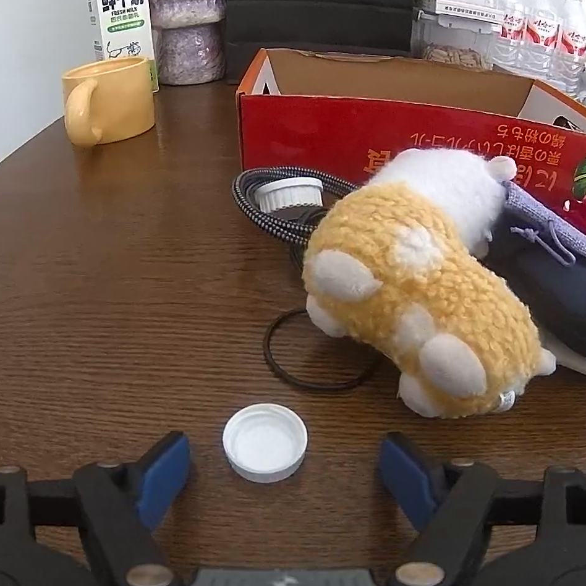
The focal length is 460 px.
Relative to the white bottle cap at [266, 442], does the vase belong to the background or the foreground of the shot?
Answer:
the background
Moving straight at a fixed speed, which of the vase or the white bottle cap at [266, 442] would take the camera fewer seconds to touch?
Answer:
the white bottle cap
From the point of view of a person staring straight into this camera, is the yellow mug toward their right or left?
Answer:
right
